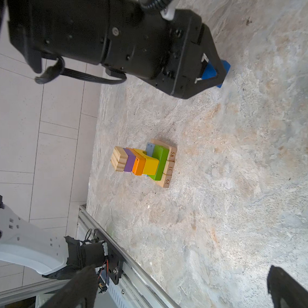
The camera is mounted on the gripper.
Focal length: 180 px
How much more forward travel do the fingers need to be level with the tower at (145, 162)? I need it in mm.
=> about 234 mm
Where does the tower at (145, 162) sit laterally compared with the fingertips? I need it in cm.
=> 6.1 cm left
